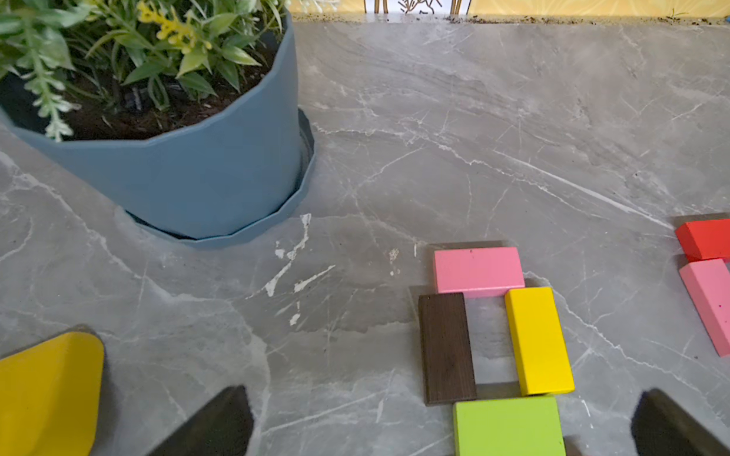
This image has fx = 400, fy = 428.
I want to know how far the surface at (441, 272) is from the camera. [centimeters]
26.5
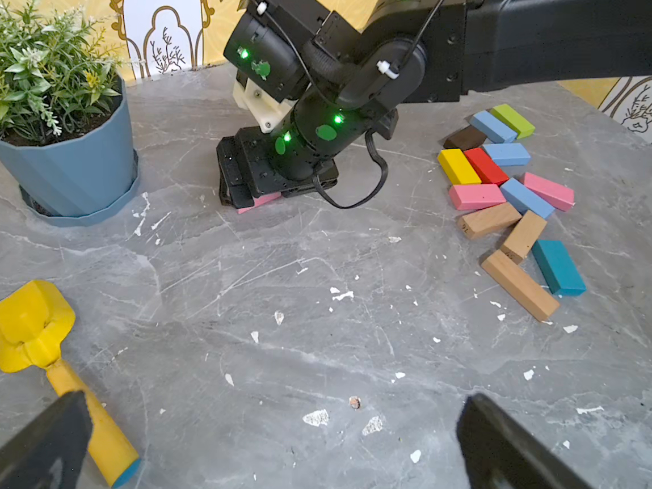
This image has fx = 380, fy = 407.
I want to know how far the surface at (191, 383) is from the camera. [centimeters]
33.6
